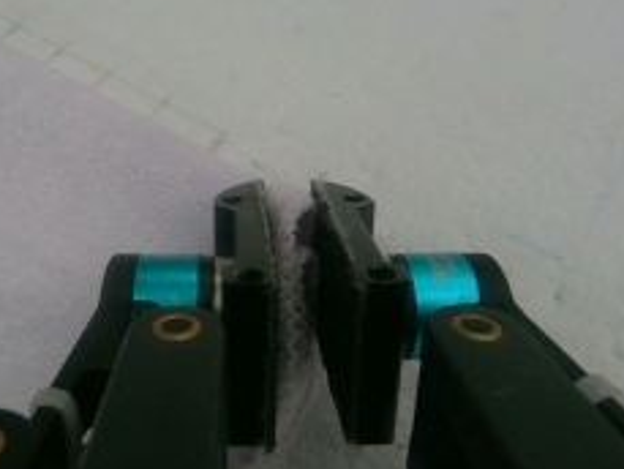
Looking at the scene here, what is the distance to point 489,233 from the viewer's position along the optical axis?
12.3 centimetres

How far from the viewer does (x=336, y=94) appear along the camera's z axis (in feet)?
0.46

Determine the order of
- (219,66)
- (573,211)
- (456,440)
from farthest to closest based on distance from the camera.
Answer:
(219,66) → (573,211) → (456,440)

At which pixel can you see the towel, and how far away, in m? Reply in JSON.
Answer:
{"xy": [292, 257], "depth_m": 0.101}

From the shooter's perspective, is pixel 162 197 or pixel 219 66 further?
pixel 219 66

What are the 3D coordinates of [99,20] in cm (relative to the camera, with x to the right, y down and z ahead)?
(-6.0, -6.1, 15.9)

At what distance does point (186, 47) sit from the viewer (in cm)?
15.2

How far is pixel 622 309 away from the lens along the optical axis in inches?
4.51

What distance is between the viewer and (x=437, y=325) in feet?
0.24

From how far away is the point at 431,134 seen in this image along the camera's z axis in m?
0.14

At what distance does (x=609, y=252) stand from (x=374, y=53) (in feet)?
0.22

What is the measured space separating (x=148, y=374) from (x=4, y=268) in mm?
79

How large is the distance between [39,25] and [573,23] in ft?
0.46

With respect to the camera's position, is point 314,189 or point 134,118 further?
point 134,118

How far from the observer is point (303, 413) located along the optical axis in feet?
0.29

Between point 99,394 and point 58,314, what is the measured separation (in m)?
0.05

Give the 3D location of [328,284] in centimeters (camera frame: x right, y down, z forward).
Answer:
(0.2, 0.8, 9.1)

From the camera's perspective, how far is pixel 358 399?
3.18 inches
